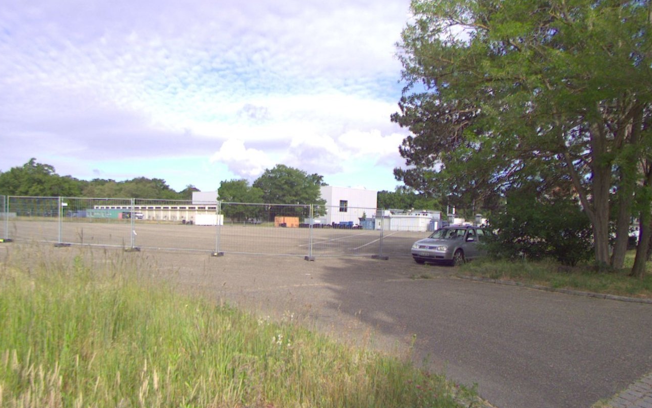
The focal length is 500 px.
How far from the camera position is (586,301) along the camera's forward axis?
10973mm

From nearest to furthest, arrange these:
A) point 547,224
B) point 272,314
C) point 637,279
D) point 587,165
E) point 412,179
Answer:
point 272,314 → point 637,279 → point 547,224 → point 587,165 → point 412,179

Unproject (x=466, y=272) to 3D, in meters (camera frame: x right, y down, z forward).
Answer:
(4.23, 2.01, 15.52)

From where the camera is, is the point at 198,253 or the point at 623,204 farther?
the point at 198,253

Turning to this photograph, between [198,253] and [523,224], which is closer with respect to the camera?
[523,224]

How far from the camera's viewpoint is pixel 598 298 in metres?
11.5

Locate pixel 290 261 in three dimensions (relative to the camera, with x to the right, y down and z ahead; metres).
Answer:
(-1.23, 1.90, 17.15)

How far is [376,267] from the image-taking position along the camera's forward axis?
16.5 m

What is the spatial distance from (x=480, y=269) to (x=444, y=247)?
9.14 feet

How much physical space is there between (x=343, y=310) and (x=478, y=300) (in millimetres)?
3078

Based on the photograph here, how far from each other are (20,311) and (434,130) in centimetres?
2180

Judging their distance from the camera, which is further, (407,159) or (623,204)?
(407,159)

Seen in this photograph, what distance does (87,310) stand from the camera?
4410 mm

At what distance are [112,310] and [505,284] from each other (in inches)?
417

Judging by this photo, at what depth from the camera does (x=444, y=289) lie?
11467 mm

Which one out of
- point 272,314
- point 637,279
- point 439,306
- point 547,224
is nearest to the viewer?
point 272,314

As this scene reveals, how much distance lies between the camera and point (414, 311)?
848cm

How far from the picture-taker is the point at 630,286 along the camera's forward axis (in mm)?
12049

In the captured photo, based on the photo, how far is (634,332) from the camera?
25.1ft

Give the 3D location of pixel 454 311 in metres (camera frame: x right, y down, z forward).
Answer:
(2.15, 1.75, 8.59)

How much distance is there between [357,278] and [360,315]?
5347 millimetres

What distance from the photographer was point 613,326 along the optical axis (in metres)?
8.03

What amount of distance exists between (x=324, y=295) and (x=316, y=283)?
1740 millimetres
